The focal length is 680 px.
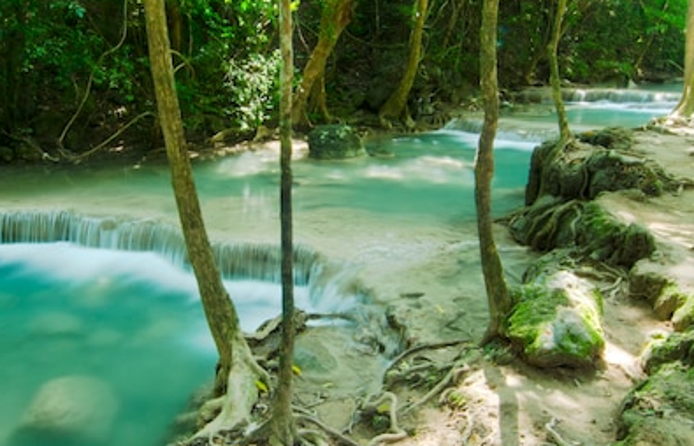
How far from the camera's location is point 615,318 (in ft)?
18.4

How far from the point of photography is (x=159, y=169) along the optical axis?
13.2 metres

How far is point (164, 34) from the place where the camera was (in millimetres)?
4474

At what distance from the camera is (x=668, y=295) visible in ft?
18.3

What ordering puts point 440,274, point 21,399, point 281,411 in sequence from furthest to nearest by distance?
point 440,274, point 21,399, point 281,411

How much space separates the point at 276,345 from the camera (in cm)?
598

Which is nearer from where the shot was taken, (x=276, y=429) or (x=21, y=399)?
(x=276, y=429)

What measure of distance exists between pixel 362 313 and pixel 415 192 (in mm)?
5456

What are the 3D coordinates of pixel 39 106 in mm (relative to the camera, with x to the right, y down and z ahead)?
(-6660, -2534, 14302)

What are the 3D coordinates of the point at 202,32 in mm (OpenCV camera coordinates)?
(-2987, -3926, 13989)

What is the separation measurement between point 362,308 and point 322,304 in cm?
83

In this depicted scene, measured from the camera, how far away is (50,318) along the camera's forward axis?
794cm

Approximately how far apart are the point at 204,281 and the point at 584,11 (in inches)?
963

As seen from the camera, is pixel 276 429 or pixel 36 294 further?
pixel 36 294

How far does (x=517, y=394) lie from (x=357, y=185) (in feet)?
27.3

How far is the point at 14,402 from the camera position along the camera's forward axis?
244 inches

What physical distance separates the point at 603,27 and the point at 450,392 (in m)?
26.0

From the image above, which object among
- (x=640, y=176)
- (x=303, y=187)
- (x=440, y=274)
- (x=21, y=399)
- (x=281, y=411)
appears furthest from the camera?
(x=303, y=187)

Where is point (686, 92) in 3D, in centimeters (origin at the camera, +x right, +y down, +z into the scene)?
(683, -263, 1454)

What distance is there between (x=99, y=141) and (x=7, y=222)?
5102 millimetres

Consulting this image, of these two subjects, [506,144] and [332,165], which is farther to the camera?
[506,144]

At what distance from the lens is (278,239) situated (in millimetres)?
8744

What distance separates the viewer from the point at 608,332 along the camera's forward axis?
5.27 metres
